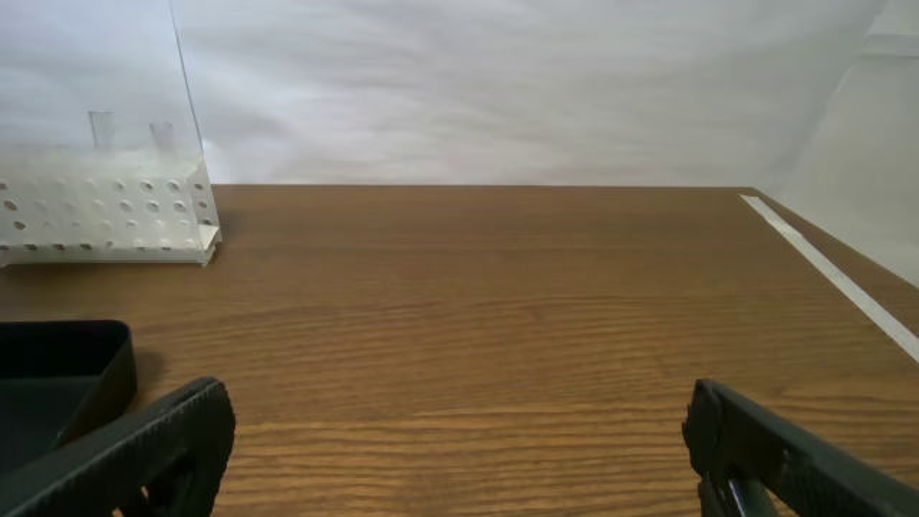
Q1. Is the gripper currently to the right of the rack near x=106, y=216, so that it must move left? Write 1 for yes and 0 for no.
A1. 1

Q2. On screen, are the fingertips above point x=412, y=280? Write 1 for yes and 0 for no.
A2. 0

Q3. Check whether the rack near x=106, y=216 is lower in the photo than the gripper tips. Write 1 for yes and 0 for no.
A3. 0

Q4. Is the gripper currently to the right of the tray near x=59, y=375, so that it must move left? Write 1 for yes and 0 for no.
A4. 1

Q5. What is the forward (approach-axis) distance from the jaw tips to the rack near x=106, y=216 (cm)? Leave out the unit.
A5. 27.0

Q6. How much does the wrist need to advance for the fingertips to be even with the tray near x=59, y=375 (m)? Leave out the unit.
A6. 0.132

